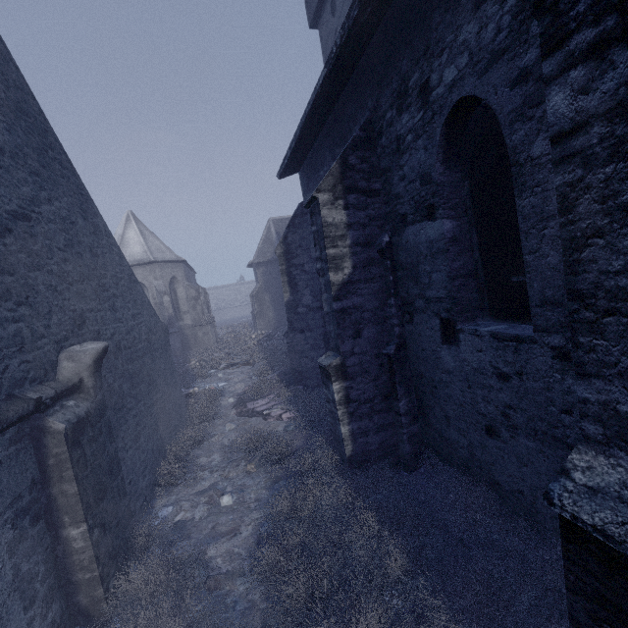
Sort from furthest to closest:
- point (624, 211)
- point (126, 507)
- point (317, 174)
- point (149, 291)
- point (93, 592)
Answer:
point (149, 291), point (317, 174), point (126, 507), point (93, 592), point (624, 211)

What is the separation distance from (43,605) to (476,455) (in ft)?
17.3

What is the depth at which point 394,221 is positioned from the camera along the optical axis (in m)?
5.25

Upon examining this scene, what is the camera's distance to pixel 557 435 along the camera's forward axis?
3.17 metres

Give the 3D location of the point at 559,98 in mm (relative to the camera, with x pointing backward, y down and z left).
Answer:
(-1651, -1133, -1293)

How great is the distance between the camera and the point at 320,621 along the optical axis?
3.13 meters

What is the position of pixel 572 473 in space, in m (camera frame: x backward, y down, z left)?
(-1.70, 0.86, -1.40)

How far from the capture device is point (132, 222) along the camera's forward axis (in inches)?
960

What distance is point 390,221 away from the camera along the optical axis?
5.39m

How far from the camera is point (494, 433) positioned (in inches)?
158

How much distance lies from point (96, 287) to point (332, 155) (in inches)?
220

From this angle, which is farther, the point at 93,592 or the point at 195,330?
the point at 195,330

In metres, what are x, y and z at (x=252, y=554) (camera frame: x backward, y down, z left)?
(-4.03, 3.09, 0.79)

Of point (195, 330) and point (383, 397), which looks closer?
point (383, 397)

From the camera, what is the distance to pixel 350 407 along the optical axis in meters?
5.40

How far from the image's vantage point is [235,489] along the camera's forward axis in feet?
19.6

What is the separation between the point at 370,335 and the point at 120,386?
4.70 metres

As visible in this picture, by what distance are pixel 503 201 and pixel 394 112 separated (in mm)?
2228

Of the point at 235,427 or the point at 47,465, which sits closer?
the point at 47,465

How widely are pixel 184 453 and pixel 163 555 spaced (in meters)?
3.06

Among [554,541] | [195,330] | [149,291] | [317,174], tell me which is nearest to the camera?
[554,541]

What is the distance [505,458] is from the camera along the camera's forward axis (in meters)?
3.89

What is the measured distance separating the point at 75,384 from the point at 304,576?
3752 millimetres
